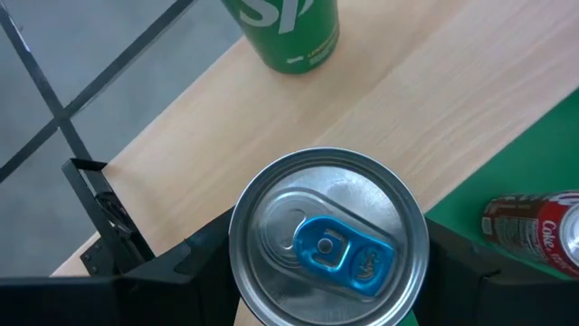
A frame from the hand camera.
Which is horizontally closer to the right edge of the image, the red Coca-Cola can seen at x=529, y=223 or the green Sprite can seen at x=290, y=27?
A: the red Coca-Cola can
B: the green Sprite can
A
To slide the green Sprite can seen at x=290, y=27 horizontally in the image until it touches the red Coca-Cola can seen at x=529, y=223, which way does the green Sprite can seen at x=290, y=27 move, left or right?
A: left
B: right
B
